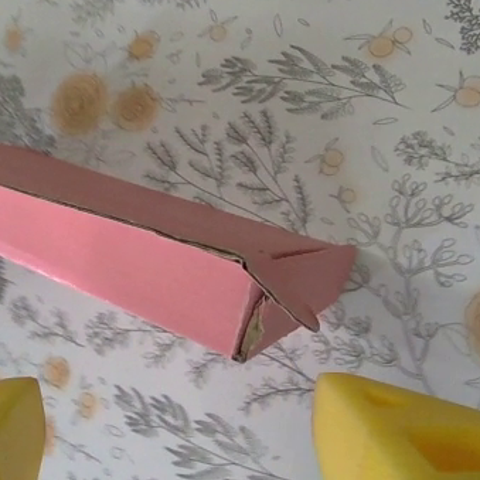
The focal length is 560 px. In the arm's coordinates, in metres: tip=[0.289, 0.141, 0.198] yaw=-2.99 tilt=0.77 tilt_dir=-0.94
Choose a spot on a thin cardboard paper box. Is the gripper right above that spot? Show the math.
Thin cardboard paper box: at (231, 282)
Where the gripper would land: (336, 345)
Error right in the image ≈ -0.007 m
Error up in the image ≈ 0.022 m
Image right, in the arm's axes = (cos(yaw), sin(yaw)) = (cos(-2.99), sin(-2.99)) = (-0.989, -0.151)
Image up, in the arm's axes = (-sin(yaw), cos(yaw)) = (0.151, -0.989)
Move = error right × image right + error up × image up = -0.007 × (-0.989, -0.151) + 0.022 × (0.151, -0.989) = (0.010, -0.021) m
Goal = tip + move = (0.289, 0.141) + (0.010, -0.021) = (0.299, 0.120) m
Length of the move = √(0.010² + (-0.021)²) = 0.023 m
Lined up (within 0.02 m)? 0.023 ≥ 0.02, so no
